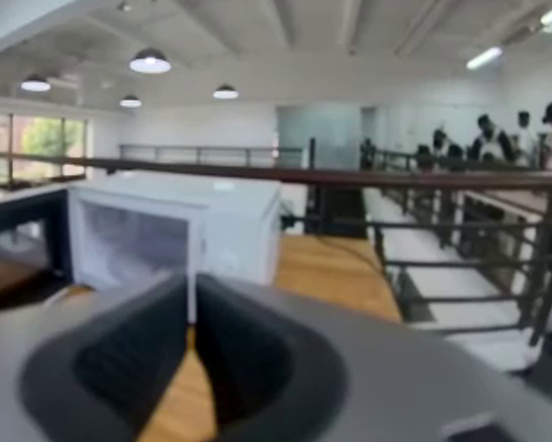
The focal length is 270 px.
**Checking: how far is the surface at column 175, row 90 from my camera right now in meters? Leave out the unit.**
5.00

**Range to the surface at column 429, row 129 in meters? Leave out the unit.**
4.56

**Tell which is farther away: the surface at column 326, row 147 or the surface at column 18, row 217.**
surface at column 326, row 147

**How far would I have to move to get from the surface at column 18, row 217 to the surface at column 317, row 271 in a straight line in meters? Leave out the unit.**
0.74

**Range to the surface at column 409, row 136 in meters? Leave out the unit.**
4.66

**So is the surface at column 286, row 79 further from the camera than 3.6 metres, would you say?**
Yes.

**The surface at column 317, row 271 is how far from the camera in meters? Leave out the unit.**
0.82

**I'm wondering how far the surface at column 326, row 147 is from the surface at column 429, row 129. Measure in meters. Leave out the unit.**
1.92

